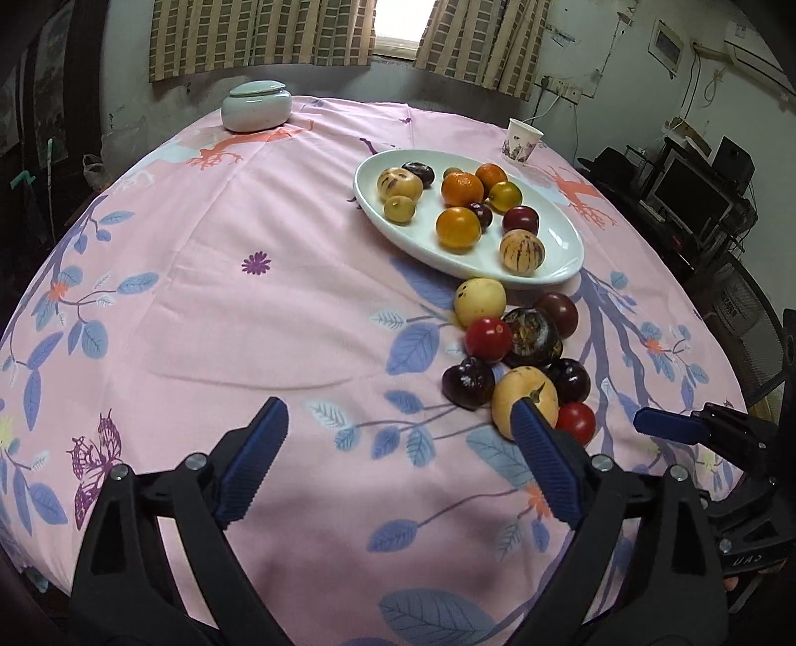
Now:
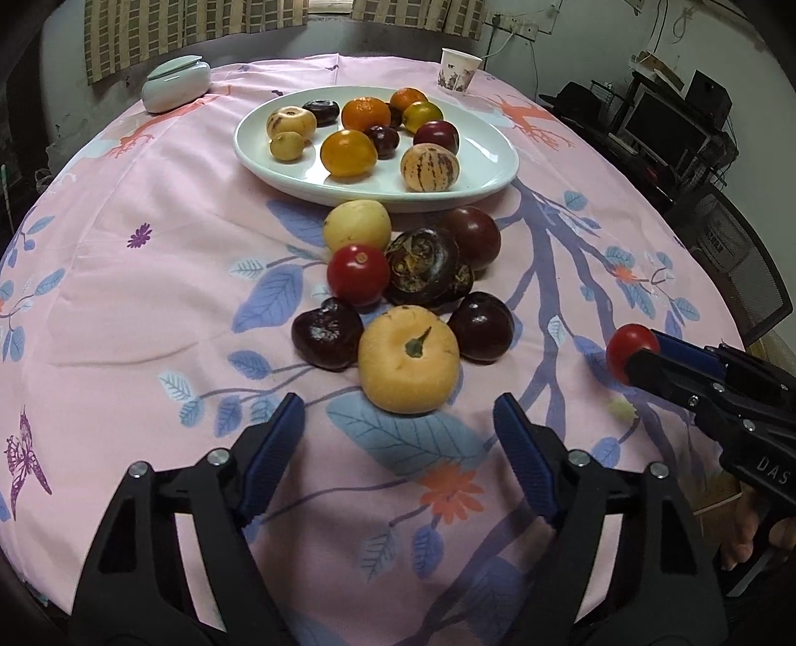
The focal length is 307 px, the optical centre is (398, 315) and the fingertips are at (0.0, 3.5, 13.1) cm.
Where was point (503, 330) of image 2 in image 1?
[585, 387]
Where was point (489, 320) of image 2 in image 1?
[578, 380]
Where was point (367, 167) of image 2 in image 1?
[473, 242]
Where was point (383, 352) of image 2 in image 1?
[518, 398]
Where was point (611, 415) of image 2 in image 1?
[642, 451]
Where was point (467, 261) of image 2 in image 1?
[559, 336]
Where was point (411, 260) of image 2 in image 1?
[524, 332]
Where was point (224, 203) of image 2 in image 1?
[347, 251]
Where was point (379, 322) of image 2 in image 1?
[512, 377]
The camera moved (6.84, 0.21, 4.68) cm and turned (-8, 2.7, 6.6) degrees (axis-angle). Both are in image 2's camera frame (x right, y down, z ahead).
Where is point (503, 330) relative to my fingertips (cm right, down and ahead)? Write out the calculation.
Same point in image 1: (585, 387)
Lens distortion: too large to triangulate
Depth ≈ 13.7 cm
Right of the camera ≈ 4.9 cm
Down from the camera ≈ 0.7 cm
From the fingertips = (right, down, depth) - fingertips = (4.9, 0.7, 13.7) - (0.0, 3.5, 13.1) = (4.9, -2.8, 0.6) cm
Is that point where the fingertips would close? no
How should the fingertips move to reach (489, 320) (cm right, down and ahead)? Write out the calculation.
Same point in image 1: (578, 380)
Lens distortion: too large to triangulate
Depth ≈ 13.7 cm
Right of the camera = (x - centre x) × depth / focal length = (489 - 398) × 13.7 / 307 = 4.1 cm
Down from the camera = (y - centre y) × depth / focal length = (320 - 315) × 13.7 / 307 = 0.2 cm
From the fingertips = (right, down, depth) - fingertips = (4.1, 0.2, 13.7) - (0.0, 3.5, 13.1) = (4.1, -3.3, 0.6) cm
Is that point where the fingertips would close? no
